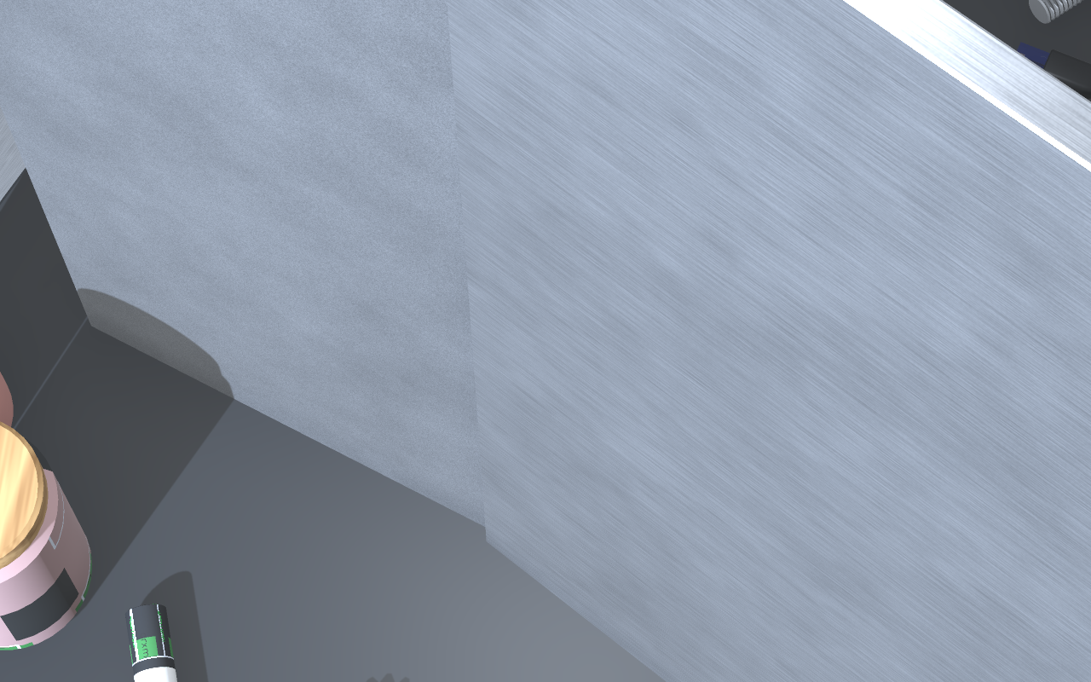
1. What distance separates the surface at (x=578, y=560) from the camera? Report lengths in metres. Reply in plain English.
Roughly 1.143 m from the viewpoint.
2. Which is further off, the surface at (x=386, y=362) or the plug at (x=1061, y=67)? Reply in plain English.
The plug at (x=1061, y=67) is more distant.
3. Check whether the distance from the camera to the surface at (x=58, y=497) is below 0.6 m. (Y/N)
N.
